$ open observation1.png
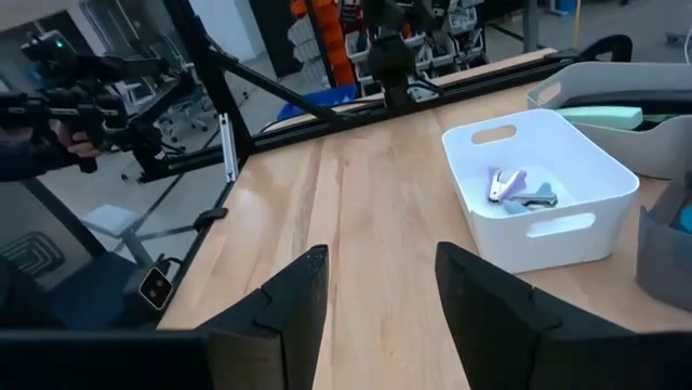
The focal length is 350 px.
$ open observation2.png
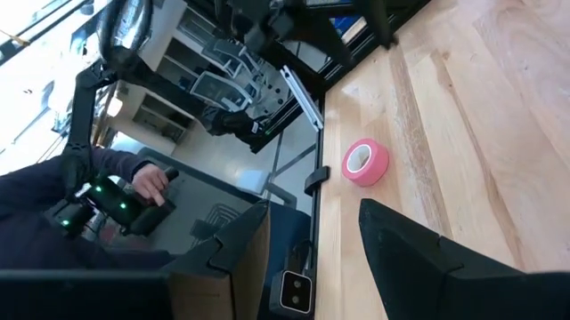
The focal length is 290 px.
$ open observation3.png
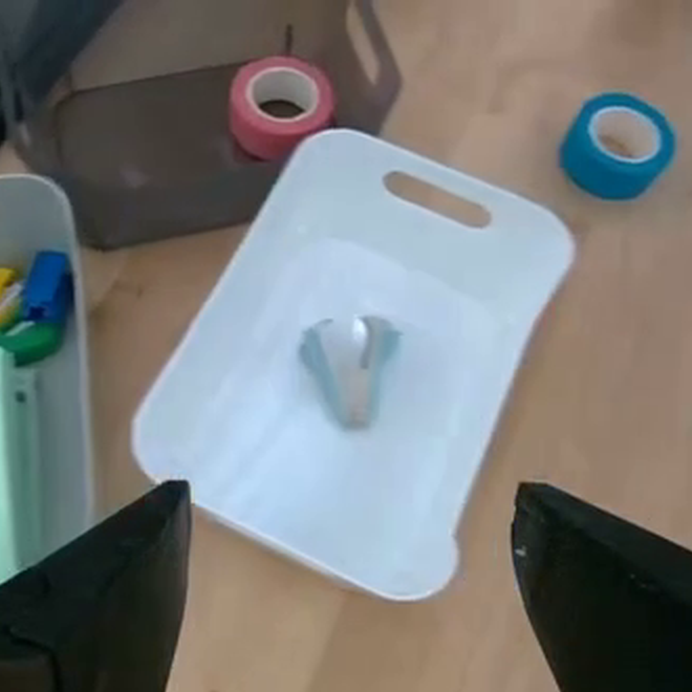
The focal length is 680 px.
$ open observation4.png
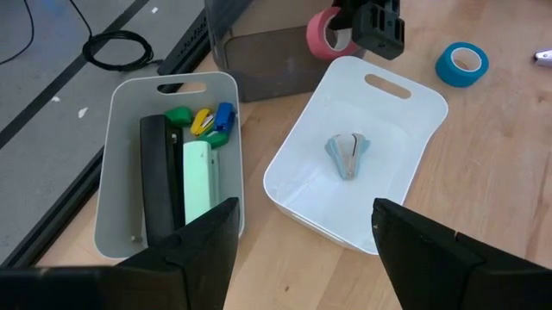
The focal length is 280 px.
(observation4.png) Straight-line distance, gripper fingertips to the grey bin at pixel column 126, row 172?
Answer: 26.8 cm
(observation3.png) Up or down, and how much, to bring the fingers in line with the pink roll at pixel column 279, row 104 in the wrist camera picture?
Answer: up: 7.7 cm
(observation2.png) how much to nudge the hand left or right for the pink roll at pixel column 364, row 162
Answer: right: 9.4 cm
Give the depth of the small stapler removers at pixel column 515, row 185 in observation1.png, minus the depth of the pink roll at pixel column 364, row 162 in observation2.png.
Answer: 6.6 cm
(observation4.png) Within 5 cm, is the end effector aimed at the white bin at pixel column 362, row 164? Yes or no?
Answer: no
